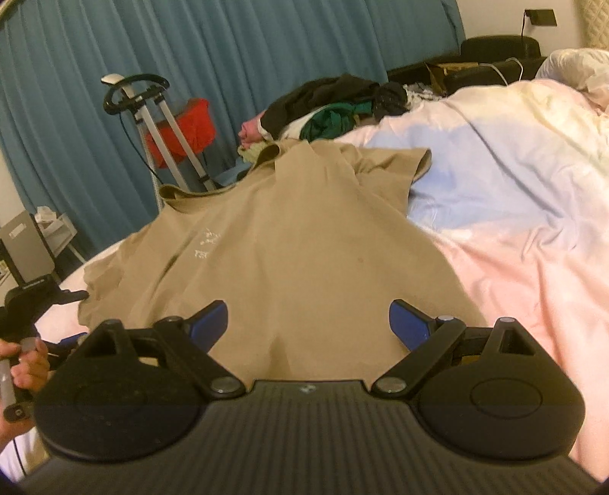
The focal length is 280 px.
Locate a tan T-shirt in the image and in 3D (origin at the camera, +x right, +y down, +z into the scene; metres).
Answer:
(297,244), at (-0.011, 0.008, 0.270)

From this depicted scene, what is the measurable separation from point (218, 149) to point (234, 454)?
1.50m

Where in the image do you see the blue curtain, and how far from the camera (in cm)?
(267,46), 120.3 cm

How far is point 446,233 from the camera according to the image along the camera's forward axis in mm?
237

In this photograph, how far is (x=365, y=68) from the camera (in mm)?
1337

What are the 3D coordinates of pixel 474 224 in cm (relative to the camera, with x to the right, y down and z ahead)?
(15.2, -1.1, 22.8)

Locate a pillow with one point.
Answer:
[575,69]

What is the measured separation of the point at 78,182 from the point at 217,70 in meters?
1.06

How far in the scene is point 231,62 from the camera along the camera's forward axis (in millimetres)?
1206

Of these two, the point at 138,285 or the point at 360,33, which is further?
the point at 360,33

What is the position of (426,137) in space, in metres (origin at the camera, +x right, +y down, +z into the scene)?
(0.176, -0.148, 0.379)

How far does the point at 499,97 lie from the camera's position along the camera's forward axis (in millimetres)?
383

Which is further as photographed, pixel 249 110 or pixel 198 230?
pixel 249 110

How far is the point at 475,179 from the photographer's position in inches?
10.85

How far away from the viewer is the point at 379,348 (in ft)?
0.58

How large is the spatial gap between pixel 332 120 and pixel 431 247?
92.1cm

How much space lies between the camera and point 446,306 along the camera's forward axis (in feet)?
0.54

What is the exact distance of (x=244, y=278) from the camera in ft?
0.84

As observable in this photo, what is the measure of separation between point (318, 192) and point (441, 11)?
177.9cm

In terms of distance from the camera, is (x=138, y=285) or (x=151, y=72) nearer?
(x=138, y=285)

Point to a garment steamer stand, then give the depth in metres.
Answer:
[157,138], 0.859 metres

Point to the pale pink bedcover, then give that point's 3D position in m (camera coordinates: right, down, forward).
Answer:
(531, 250), at (0.179, 0.012, 0.176)
